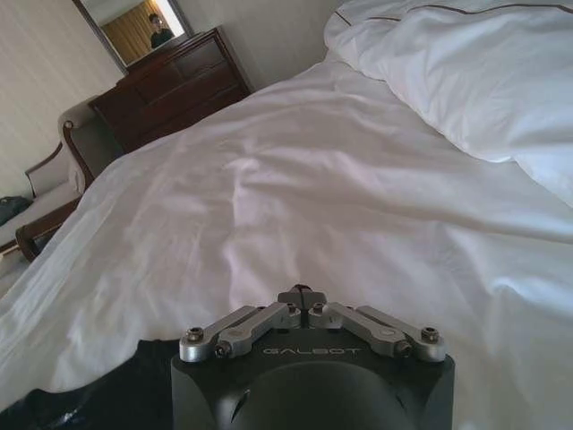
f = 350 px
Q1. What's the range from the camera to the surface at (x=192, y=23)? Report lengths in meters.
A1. Its depth is about 2.89 m.

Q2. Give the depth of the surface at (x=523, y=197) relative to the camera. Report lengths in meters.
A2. 0.33 m from the camera.

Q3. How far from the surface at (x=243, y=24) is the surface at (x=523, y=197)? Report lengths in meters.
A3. They're about 3.09 m apart.

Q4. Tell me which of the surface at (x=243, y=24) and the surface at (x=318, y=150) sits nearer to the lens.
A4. The surface at (x=318, y=150), it seems.

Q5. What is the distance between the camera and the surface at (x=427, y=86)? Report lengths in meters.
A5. About 0.51 m from the camera.

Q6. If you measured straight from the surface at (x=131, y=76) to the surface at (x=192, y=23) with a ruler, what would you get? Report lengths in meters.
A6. roughly 0.71 m

